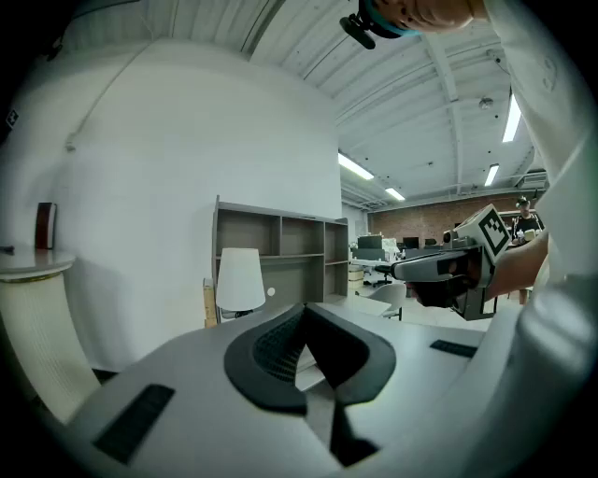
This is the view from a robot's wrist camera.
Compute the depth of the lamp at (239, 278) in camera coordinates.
0.379 m
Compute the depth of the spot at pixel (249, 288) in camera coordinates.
0.388 m
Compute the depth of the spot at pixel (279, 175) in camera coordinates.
0.915 m
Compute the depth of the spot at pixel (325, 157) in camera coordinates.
1.229 m
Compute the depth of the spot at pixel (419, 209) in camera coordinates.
5.089 m
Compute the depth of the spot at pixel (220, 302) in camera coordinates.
0.363 m
